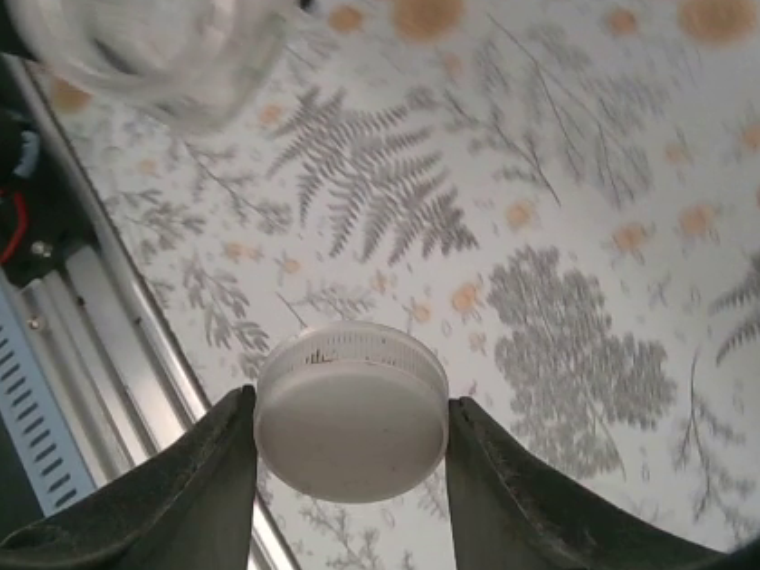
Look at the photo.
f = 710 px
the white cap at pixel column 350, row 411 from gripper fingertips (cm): 1.0
